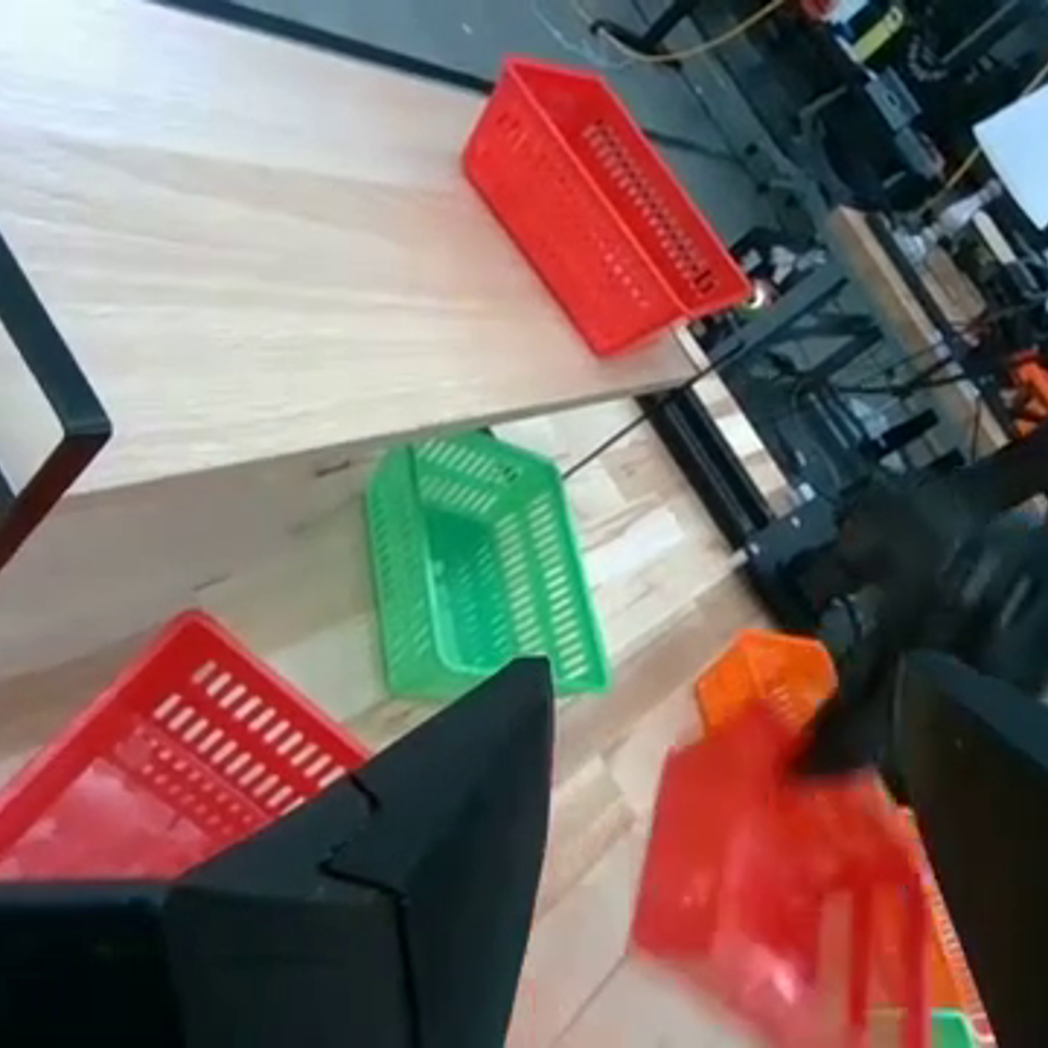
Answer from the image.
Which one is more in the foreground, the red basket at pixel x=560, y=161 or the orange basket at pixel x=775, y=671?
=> The red basket
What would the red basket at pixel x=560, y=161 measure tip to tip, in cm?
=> 14.1 cm
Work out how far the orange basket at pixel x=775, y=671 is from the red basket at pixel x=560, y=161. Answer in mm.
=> 371 mm
